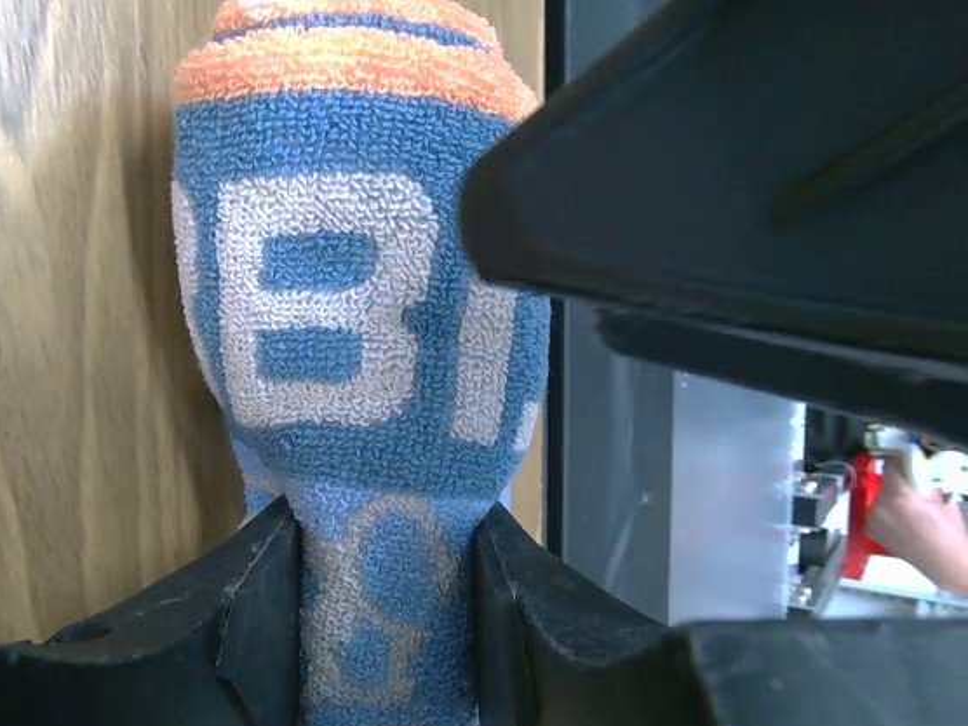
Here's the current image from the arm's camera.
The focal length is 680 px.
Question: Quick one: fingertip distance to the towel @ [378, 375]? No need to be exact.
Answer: 5 cm

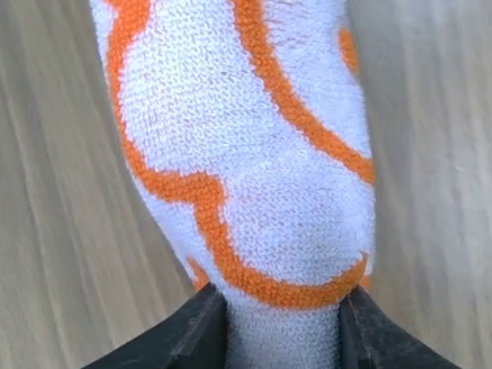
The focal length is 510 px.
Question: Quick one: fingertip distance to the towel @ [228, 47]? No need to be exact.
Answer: 7 cm

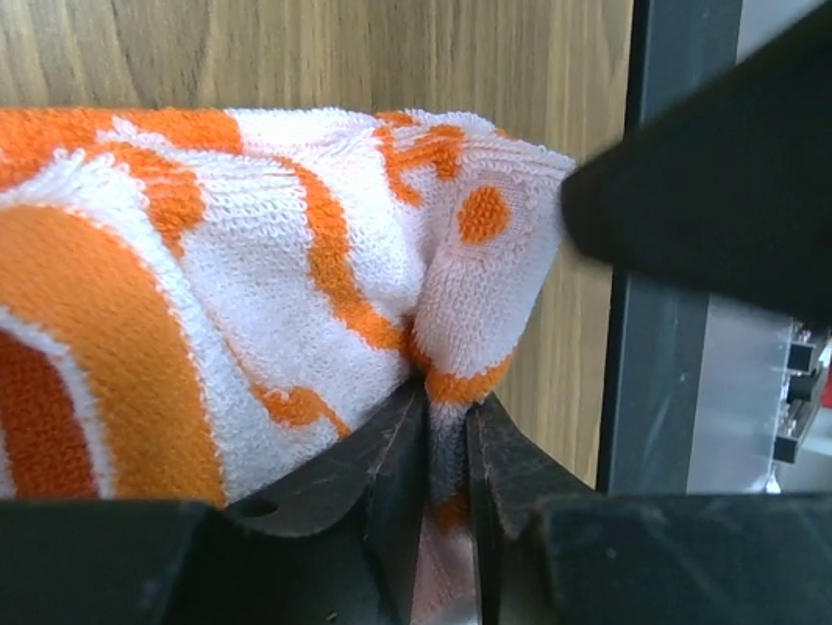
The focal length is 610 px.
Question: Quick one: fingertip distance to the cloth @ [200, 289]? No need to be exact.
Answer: 8 cm

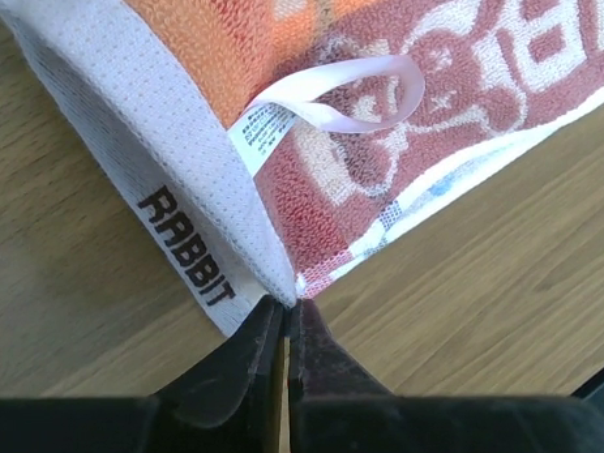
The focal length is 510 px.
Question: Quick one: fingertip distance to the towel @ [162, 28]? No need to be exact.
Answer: 8 cm

